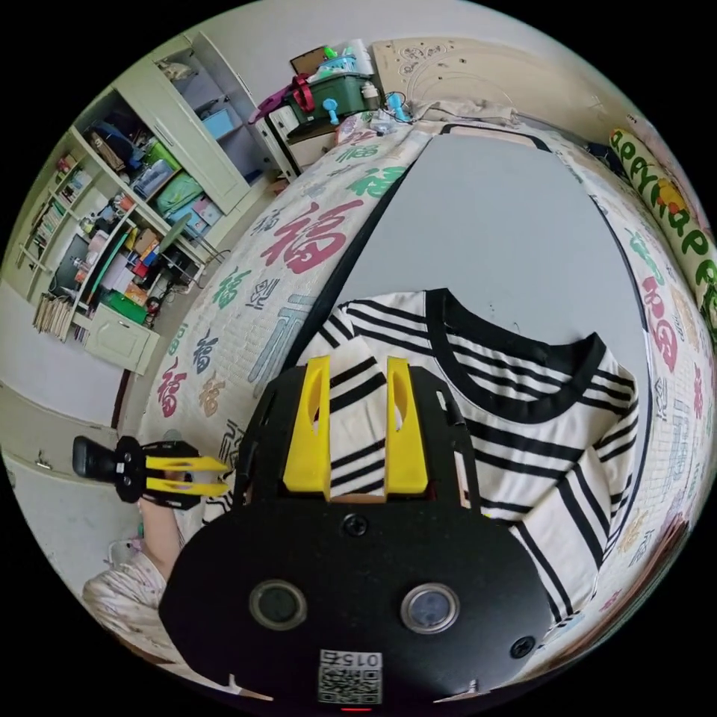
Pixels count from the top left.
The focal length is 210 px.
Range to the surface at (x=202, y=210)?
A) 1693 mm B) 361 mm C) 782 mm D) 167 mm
A

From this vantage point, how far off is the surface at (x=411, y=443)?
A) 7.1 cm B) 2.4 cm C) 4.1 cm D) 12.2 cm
A

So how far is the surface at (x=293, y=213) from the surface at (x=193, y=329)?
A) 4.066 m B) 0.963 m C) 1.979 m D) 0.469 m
D

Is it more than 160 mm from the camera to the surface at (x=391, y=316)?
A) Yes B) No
A

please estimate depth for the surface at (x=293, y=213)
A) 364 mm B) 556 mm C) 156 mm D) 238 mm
B

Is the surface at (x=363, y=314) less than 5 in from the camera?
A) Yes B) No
B

